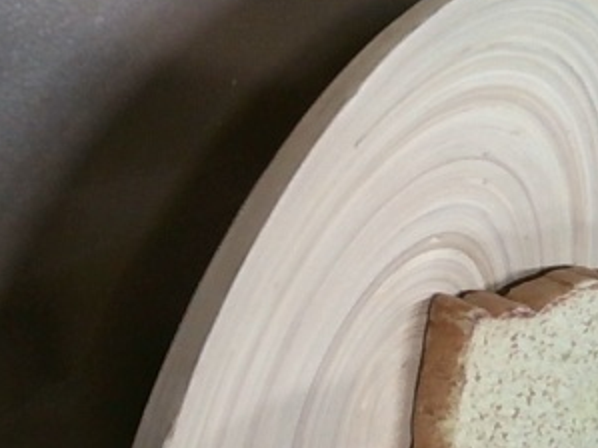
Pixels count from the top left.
Question: What is the depth value of the point at (x=47, y=215)?
Options: 156 millimetres | 37 millimetres | 321 millimetres | 76 millimetres
Answer: 156 millimetres

Question: For the point at (x=379, y=413) and the point at (x=5, y=73), whose distance to the camera is larger?
Options: the point at (x=5, y=73) | the point at (x=379, y=413)
Answer: the point at (x=379, y=413)

Question: how far the point at (x=5, y=73) from the point at (x=379, y=413)
Options: 523 millimetres | 297 millimetres | 169 millimetres | 920 millimetres
Answer: 169 millimetres

Question: At what distance from the camera does the point at (x=419, y=305) appear?
Options: 472 millimetres | 857 millimetres | 1559 millimetres | 259 millimetres
Answer: 259 millimetres

